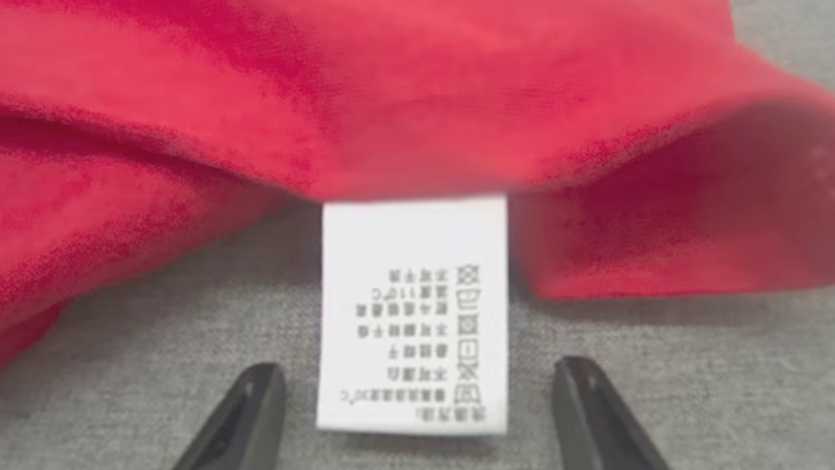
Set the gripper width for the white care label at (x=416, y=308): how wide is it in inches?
1.0in
